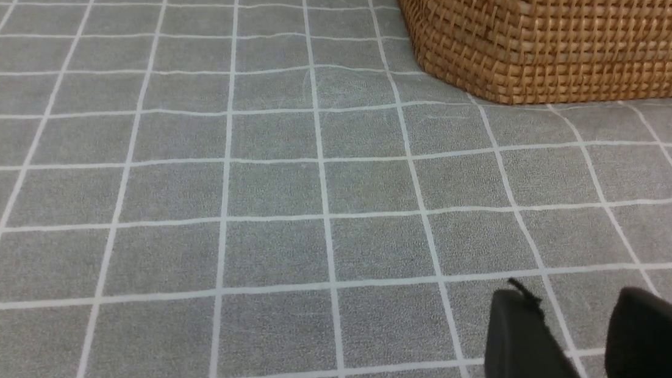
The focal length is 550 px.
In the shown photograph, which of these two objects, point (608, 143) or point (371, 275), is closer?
point (371, 275)

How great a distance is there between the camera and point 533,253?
0.259 metres

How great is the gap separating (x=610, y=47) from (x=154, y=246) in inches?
10.68

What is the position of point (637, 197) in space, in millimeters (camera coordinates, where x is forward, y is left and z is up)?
(291, -162, -4)

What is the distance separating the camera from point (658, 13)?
304 millimetres

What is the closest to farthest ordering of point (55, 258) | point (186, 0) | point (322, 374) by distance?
1. point (322, 374)
2. point (55, 258)
3. point (186, 0)

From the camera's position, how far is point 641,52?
321 mm

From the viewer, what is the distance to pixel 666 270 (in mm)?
256

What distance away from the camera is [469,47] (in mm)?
328

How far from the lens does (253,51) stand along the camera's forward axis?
1.218 feet

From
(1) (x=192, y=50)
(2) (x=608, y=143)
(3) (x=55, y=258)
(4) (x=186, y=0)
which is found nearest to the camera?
(3) (x=55, y=258)

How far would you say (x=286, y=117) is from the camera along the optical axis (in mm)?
323

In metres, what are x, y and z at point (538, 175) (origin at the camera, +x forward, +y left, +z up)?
(0.298, -0.111, 0.008)

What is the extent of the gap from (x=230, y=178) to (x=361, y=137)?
78 mm

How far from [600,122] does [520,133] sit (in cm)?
5.6

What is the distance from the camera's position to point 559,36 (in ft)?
1.008

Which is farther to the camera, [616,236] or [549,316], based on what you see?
[616,236]

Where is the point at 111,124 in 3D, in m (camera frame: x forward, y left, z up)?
(0.309, 0.123, 0.035)

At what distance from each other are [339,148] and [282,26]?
137 mm

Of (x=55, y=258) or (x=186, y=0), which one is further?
(x=186, y=0)

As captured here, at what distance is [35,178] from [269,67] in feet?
0.499

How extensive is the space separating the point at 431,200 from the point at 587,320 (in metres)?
0.091

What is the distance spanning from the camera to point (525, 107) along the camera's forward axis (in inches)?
13.45
